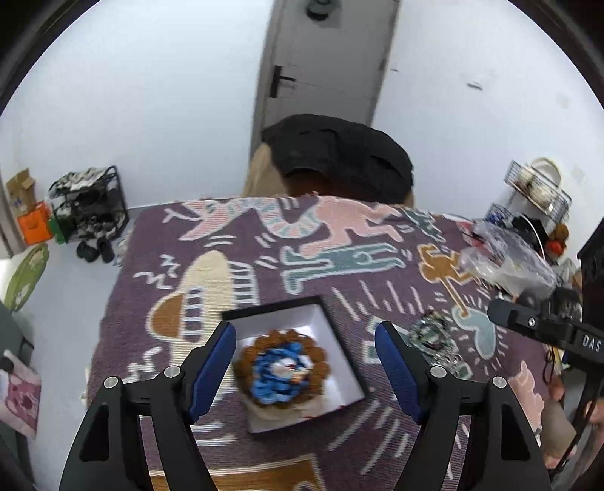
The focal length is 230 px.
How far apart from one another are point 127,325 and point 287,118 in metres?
0.66

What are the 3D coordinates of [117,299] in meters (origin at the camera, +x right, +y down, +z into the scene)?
(-0.244, 0.049, 0.230)

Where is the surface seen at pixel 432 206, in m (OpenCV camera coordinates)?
(0.712, -0.313, 1.118)

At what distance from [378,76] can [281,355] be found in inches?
74.62

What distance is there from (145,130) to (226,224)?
142.2cm

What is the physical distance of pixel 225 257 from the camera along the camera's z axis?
0.34 metres

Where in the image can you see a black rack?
[90, 204]

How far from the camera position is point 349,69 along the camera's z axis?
118.6cm

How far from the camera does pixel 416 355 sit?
0.08m

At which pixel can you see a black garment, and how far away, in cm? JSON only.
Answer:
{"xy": [339, 155], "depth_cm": 61.2}

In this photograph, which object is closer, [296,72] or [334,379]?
[334,379]

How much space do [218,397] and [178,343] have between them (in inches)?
3.04

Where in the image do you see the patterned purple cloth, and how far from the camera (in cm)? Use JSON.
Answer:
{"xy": [264, 234], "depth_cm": 39.1}

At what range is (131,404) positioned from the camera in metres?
0.06

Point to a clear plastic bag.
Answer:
[502, 260]

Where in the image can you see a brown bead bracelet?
(321,358)

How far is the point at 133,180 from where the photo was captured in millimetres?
1301

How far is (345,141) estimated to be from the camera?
605 mm

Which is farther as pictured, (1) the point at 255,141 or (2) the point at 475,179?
(1) the point at 255,141

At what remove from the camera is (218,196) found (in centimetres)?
164.3

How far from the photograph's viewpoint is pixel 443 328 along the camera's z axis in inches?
11.73

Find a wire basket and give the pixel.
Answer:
(540,188)

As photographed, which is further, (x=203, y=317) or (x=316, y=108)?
(x=316, y=108)
